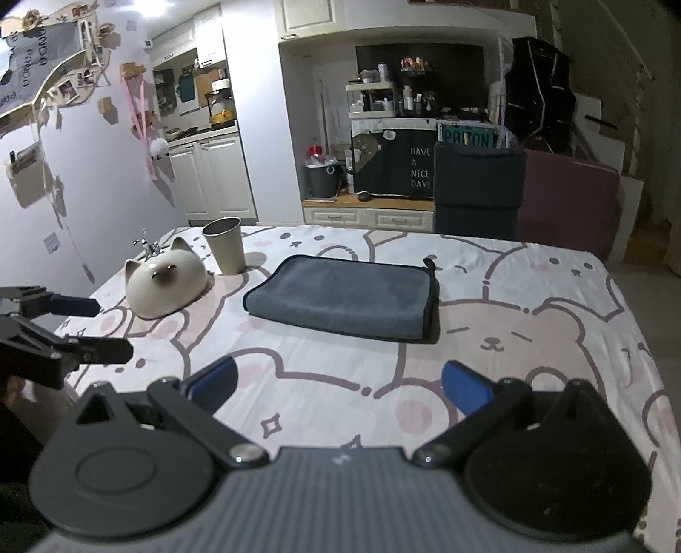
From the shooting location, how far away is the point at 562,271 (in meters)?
0.532

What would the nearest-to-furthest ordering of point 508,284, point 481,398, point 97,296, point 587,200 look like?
point 481,398 → point 508,284 → point 97,296 → point 587,200

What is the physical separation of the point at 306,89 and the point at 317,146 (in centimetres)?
49.4

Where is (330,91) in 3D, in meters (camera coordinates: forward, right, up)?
(2.205, -0.081, 1.606)

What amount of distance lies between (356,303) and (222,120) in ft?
7.768

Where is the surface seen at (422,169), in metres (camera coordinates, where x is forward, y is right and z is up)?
(2.033, 0.572, 0.832)

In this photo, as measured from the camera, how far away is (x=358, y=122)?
6.528ft

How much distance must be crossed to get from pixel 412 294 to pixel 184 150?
2.688 meters

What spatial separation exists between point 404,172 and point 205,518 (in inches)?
89.73

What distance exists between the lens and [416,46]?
1.761 metres

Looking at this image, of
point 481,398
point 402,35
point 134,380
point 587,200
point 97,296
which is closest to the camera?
point 481,398

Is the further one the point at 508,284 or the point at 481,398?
the point at 508,284

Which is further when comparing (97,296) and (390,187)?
(390,187)

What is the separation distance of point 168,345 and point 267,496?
0.523 meters

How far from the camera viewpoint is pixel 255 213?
8.501ft

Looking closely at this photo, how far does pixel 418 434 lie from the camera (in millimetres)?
325

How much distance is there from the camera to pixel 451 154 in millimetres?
1090

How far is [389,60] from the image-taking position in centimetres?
188.5

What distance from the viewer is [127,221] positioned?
103.3 centimetres

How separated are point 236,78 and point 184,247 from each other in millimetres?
2030

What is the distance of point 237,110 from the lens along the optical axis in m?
2.036

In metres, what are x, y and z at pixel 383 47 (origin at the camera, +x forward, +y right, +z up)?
(1.830, 0.320, 1.802)

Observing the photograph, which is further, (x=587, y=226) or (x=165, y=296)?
(x=587, y=226)
